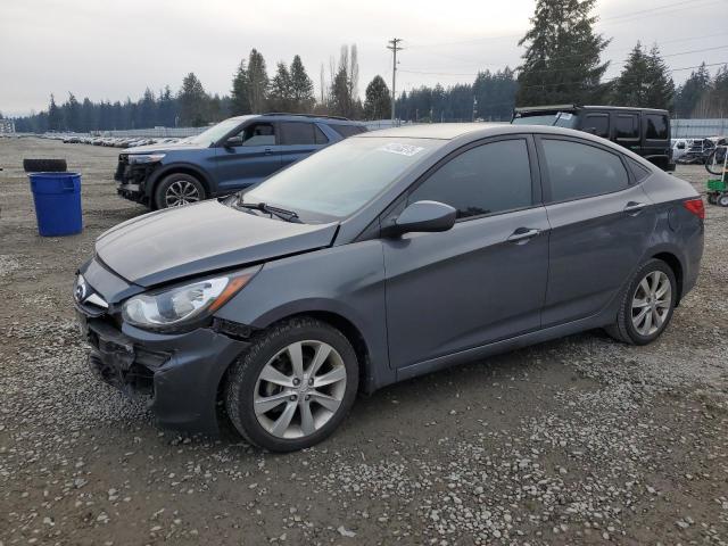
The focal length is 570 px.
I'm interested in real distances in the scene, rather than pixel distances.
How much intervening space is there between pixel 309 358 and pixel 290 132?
771 centimetres

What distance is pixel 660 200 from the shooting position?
4.17 metres

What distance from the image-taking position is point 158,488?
8.57 feet

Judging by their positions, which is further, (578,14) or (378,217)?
(578,14)

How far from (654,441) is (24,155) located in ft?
157

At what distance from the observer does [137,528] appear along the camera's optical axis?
2.36 metres

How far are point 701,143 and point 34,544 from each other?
117ft

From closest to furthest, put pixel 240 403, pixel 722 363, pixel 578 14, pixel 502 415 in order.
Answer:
pixel 240 403 → pixel 502 415 → pixel 722 363 → pixel 578 14

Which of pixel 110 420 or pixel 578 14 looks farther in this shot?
pixel 578 14

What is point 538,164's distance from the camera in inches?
146

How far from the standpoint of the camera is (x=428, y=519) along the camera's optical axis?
2.45 metres

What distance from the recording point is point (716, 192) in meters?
12.6

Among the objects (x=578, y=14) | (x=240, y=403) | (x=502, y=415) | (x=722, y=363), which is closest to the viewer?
(x=240, y=403)

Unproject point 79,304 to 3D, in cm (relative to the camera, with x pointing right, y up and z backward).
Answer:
(-151, -17, -301)

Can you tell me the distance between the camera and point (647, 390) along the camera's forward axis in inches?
143

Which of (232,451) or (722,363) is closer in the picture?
(232,451)

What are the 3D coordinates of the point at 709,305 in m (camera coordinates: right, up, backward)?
(3.27, -0.31, -5.37)

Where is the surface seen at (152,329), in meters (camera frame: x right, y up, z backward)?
(-0.96, -0.26, -2.59)

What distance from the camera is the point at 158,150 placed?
9.24 meters

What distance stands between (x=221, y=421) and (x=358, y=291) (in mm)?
997

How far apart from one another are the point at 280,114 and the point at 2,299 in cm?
601

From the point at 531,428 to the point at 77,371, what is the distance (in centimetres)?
291

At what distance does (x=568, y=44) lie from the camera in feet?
159
